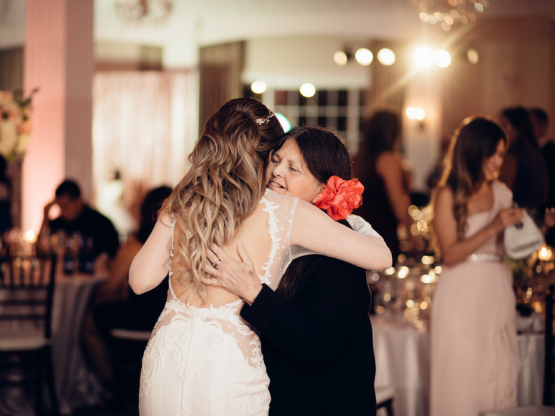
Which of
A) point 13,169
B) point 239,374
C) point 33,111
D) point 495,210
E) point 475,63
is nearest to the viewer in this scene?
point 239,374

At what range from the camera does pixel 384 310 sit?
10.9 ft

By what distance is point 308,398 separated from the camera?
1.73 metres

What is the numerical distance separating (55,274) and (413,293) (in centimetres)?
220

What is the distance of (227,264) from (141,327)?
116 inches

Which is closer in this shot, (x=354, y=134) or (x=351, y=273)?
(x=351, y=273)

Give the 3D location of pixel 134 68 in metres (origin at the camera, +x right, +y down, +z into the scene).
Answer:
(-2.35, -2.29, 11.03)

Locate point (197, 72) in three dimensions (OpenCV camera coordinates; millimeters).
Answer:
(-1286, -2172, 10762)

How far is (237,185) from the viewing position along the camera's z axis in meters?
1.64

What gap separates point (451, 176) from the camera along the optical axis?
9.92 ft

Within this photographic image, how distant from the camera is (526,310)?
3115mm

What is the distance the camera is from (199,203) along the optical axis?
5.45 ft

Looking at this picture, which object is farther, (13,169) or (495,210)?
(13,169)

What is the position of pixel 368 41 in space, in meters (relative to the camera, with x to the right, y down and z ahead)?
(1.39, -2.54, 10.31)

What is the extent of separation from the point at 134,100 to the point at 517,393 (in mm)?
8813

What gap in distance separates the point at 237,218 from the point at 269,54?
9.56m

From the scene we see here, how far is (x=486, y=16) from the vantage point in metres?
9.69

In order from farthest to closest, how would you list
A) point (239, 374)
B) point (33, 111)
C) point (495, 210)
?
point (33, 111) > point (495, 210) > point (239, 374)

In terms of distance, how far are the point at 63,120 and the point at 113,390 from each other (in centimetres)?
260

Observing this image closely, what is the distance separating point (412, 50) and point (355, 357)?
9.09 m

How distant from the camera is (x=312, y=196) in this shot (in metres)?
1.86

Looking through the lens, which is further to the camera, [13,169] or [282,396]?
[13,169]

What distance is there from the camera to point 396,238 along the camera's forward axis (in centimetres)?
473
